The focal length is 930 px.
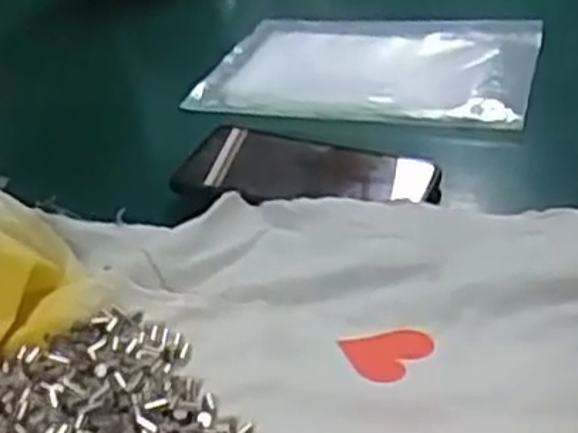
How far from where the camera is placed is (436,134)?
0.666m

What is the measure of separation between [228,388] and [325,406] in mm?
51

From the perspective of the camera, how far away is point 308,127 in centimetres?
70.2

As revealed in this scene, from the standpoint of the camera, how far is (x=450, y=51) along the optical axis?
2.495 ft

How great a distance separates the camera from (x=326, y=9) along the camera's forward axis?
1.190 meters

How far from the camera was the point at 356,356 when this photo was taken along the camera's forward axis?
0.469m

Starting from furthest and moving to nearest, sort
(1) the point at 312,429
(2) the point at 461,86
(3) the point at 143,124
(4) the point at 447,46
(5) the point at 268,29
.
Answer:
(3) the point at 143,124 > (5) the point at 268,29 > (4) the point at 447,46 > (2) the point at 461,86 > (1) the point at 312,429

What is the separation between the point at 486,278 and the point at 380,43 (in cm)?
34.3

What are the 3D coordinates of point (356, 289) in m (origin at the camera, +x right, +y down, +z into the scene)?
(0.037, 0.040, 0.506)

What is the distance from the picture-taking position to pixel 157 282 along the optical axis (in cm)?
53.1

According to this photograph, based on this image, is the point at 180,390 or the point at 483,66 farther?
the point at 483,66

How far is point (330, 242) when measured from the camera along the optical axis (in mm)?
543

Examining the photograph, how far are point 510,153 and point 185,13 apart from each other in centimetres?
49.1

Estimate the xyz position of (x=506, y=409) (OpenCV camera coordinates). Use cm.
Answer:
(10.0, 8.9, 42.1)

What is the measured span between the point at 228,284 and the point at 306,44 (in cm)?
34.9

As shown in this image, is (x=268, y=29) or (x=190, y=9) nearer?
(x=268, y=29)

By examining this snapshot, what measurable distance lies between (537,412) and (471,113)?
30.0 centimetres

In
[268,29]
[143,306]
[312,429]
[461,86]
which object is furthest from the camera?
[268,29]

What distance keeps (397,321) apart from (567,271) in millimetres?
99

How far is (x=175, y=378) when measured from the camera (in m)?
0.456

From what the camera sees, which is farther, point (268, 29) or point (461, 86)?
point (268, 29)

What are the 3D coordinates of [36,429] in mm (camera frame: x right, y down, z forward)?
(-108, 91, 410)

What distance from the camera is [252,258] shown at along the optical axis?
0.546 metres
